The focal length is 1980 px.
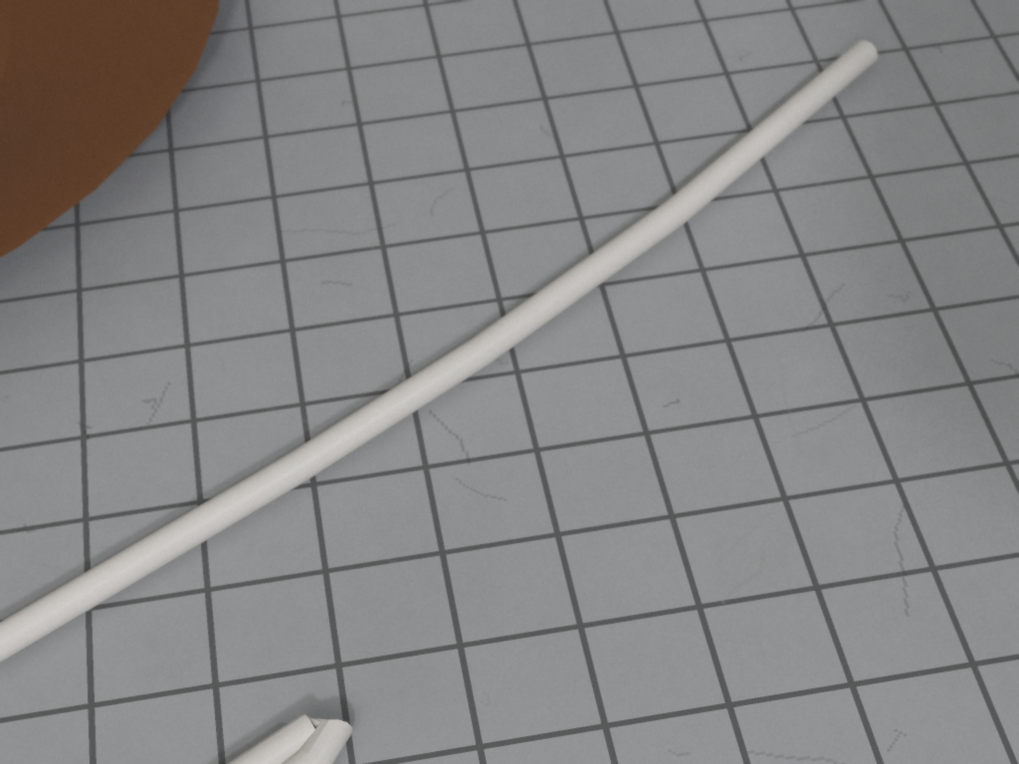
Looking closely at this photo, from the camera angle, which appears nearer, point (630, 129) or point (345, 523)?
point (345, 523)

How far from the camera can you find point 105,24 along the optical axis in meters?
0.39

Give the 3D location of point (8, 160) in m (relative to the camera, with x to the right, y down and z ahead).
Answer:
(-0.093, -0.041, 0.366)

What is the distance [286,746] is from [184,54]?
0.15 metres

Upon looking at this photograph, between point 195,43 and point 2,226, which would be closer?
point 2,226

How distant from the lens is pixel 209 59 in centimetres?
40.4

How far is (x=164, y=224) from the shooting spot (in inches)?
14.50

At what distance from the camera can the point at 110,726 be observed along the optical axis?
290 mm

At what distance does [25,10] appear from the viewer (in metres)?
0.41

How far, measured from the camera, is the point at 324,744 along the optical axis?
280mm

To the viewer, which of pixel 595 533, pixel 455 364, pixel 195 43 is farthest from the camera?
pixel 195 43

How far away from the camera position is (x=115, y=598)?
30.6 cm

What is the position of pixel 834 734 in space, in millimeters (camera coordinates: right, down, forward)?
(47, 51, 284)

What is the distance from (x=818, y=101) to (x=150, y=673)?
0.562 feet

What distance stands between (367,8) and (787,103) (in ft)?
0.31

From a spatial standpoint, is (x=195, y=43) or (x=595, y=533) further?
(x=195, y=43)

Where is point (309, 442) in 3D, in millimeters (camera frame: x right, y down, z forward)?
(-32, 10, 321)

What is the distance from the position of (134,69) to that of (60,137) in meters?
0.02

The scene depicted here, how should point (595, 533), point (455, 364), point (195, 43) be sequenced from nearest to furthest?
point (595, 533) < point (455, 364) < point (195, 43)

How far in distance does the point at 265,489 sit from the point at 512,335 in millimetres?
52

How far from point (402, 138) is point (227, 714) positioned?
5.32 inches

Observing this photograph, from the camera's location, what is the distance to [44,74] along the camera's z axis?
1.277ft

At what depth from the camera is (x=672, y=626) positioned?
0.979 feet
